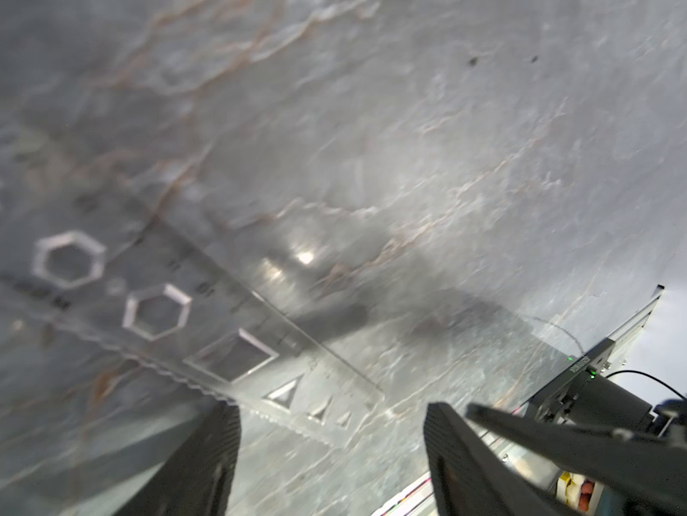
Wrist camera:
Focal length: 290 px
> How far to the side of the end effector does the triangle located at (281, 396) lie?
About 0.6in to the left.
